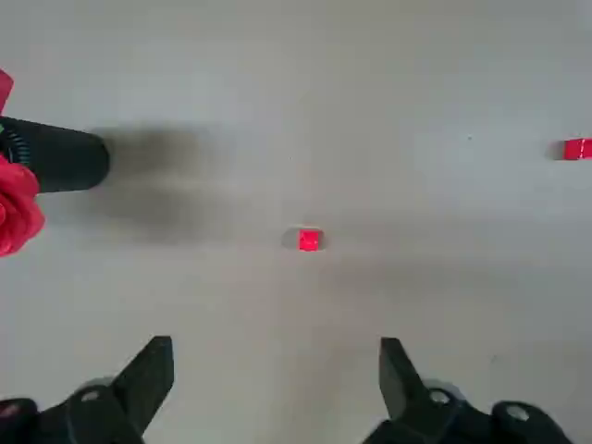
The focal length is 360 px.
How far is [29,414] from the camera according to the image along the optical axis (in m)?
0.09

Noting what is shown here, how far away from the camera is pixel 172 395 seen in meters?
0.66

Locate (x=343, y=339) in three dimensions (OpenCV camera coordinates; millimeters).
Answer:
(83, 202, 648)

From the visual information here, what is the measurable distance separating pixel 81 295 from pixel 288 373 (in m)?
0.40

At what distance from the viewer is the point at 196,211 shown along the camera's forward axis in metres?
0.61

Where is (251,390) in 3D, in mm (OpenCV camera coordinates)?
(-86, 304, 662)

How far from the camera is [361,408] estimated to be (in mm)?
669

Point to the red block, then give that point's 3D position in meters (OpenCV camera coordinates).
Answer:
(309, 240), at (0.019, 0.023, 0.588)

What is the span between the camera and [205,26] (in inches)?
22.44

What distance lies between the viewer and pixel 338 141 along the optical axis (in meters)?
0.60

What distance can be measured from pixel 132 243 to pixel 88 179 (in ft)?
0.42

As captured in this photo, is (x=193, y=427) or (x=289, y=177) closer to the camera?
(x=289, y=177)

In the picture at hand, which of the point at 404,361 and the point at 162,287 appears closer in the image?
the point at 404,361

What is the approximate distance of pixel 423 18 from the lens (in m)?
0.57

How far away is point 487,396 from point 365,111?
1.862 feet

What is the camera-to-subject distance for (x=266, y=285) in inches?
24.92

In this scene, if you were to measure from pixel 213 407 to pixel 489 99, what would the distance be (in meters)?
0.73

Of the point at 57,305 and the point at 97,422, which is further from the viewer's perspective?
the point at 57,305
